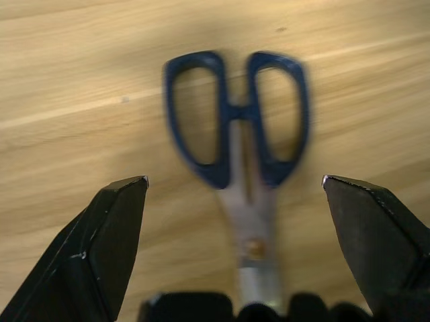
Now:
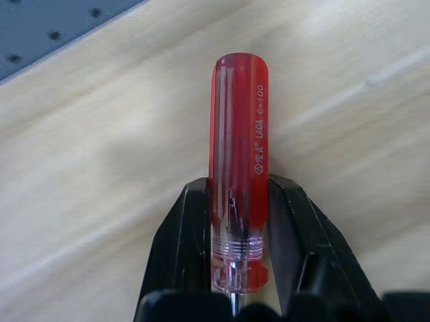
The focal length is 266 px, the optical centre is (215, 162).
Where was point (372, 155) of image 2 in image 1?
[105, 151]
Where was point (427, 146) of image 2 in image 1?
[144, 153]
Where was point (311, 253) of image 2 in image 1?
on the gripper
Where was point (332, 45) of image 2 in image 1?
[107, 63]
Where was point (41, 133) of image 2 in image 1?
out of view
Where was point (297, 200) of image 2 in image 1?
on the gripper
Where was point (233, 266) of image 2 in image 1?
out of view
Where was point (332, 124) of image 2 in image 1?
[85, 121]
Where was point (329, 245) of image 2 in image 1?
on the gripper
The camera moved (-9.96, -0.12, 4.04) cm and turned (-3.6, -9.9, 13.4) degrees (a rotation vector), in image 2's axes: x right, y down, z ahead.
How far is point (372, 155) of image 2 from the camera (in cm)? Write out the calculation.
In image 1: (105, 151)
Lens distortion: small
With the camera's turn undone = (105, 151) rotated by (3.6, 9.9, -13.4) degrees = (154, 155)
Parallax in x = 154 − 372 = -218 px
Pixels from centre = 154 − 215 = -61 px
Depth = (focal length × move right − pixels from centre × move ahead) ÷ parallax = (266 × (-9.96) − (-61) × 4.04) ÷ (-218) = (-2649.36 − (-246.44)) ÷ (-218) = -2402.92 ÷ (-218) = 11.0 cm
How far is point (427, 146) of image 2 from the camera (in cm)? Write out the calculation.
In image 1: (144, 153)
Lens distortion: too large to triangulate
Depth ≈ 10.5 cm
